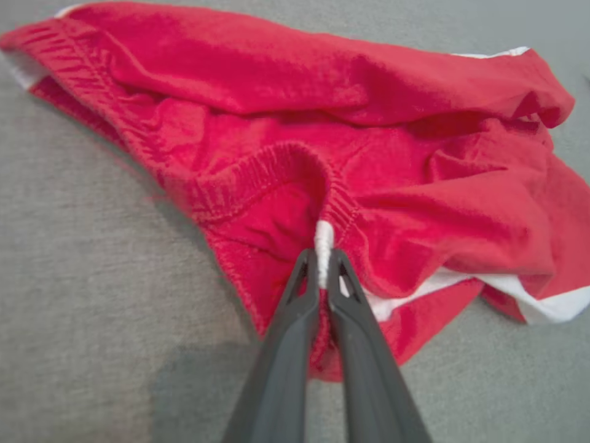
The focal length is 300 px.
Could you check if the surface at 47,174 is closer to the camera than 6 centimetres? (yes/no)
No

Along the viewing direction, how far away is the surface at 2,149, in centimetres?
Its depth is about 12.7 centimetres.

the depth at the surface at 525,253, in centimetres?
Somewhere near 13.2 centimetres.

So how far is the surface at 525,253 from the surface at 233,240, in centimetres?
~13.5 centimetres

